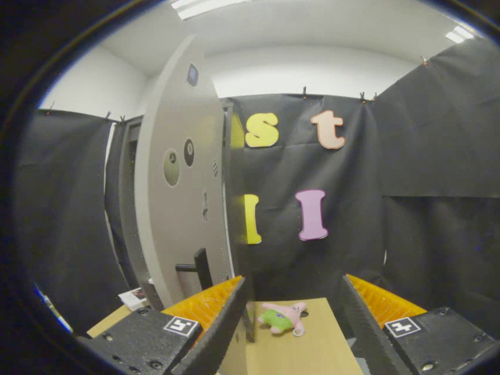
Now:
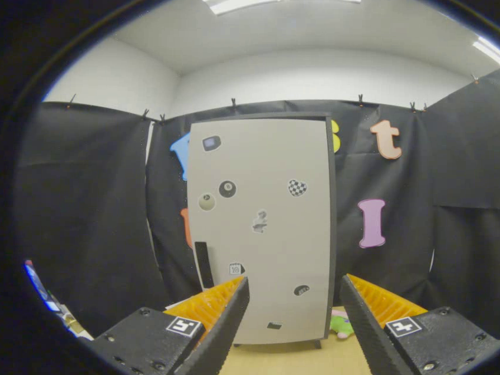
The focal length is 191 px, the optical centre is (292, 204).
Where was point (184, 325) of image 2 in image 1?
on the gripper
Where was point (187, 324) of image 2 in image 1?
on the gripper
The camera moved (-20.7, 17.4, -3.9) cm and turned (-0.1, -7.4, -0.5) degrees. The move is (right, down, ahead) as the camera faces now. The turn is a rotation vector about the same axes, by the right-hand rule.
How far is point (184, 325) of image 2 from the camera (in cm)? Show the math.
In image 1: it moves with the camera, so can't triangulate
Depth by eye ≈ 6.1 cm
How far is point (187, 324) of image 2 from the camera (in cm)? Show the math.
In image 1: it moves with the camera, so can't triangulate
Depth by eye ≈ 6.2 cm
